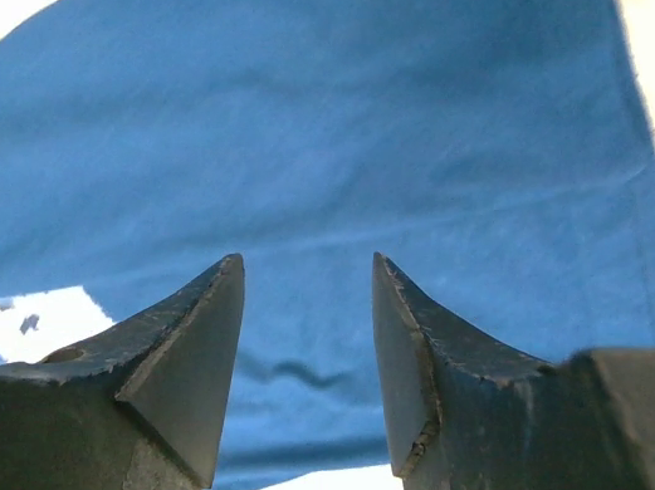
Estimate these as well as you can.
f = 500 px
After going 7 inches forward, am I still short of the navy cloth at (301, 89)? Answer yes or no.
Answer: no
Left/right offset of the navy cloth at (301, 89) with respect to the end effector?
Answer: 0.2 inches left
